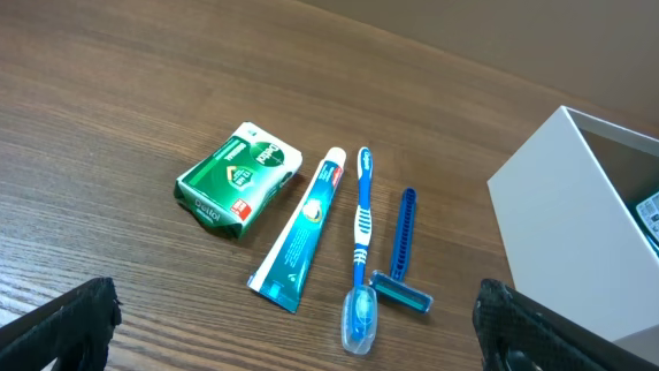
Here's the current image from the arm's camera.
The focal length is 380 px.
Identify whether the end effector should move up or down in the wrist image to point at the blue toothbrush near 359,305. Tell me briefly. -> Needs to go down.
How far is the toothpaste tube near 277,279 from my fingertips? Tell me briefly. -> Distance is 5.8 inches.
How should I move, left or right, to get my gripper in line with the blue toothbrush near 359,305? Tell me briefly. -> Right, that's it.
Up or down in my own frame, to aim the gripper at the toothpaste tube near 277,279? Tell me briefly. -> You'd move down.
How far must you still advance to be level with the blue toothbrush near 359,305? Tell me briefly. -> 3.8 inches ahead.
